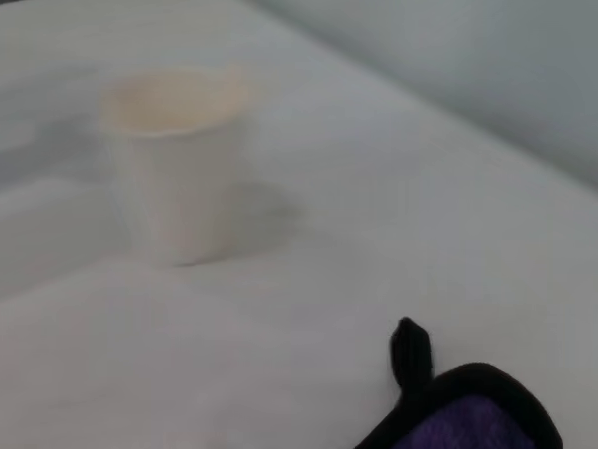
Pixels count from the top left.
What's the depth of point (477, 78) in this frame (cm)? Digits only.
43.9
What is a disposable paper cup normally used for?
It is normally used for holding and drinking beverages.
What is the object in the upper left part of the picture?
It is a white cup that appears to be made of paper.
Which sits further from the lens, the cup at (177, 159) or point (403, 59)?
point (403, 59)
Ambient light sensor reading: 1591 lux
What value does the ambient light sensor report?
1591 lux
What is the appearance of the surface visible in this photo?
It is a plain, pale whitish-grey surface.
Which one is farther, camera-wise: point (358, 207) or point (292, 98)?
point (292, 98)
